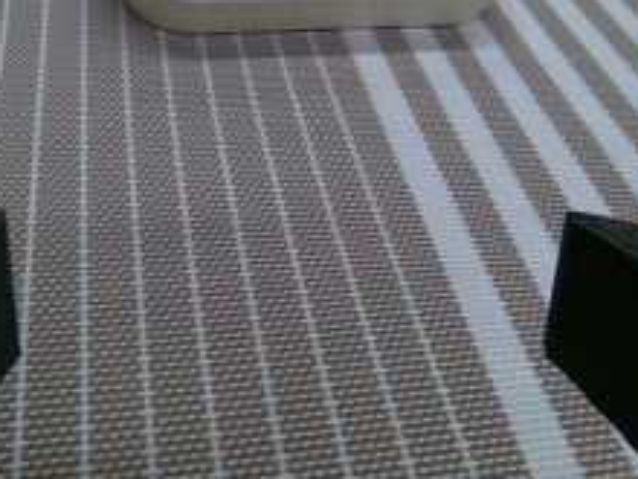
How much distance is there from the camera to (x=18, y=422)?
0.119 m

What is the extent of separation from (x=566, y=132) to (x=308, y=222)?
0.095 m

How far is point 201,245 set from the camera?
15.4 cm

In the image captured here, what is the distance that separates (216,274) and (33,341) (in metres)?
0.044

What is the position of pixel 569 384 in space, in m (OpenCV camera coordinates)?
(0.055, 0.032, 0.152)

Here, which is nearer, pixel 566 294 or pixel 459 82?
pixel 566 294

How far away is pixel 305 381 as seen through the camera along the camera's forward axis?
0.138m

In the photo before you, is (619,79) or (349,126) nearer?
(349,126)

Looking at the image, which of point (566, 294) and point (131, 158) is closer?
point (566, 294)

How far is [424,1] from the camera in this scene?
0.218 metres

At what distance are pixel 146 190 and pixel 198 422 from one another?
6.3 centimetres

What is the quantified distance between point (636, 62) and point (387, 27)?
0.299ft

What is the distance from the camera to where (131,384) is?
129 mm

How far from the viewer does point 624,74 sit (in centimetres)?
23.5

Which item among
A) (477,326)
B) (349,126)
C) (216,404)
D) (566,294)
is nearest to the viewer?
(566,294)

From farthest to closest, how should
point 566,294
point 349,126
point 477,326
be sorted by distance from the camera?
point 349,126 → point 477,326 → point 566,294

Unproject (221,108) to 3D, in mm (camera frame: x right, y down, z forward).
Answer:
(-29, -39, 184)

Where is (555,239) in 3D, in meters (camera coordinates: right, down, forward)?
(0.062, 0.000, 0.179)

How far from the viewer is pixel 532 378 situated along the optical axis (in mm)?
151

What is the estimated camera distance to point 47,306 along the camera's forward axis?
0.442 ft

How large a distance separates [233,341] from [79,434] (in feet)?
0.123

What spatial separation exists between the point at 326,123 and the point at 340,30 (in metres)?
0.049

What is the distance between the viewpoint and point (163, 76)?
0.617 feet
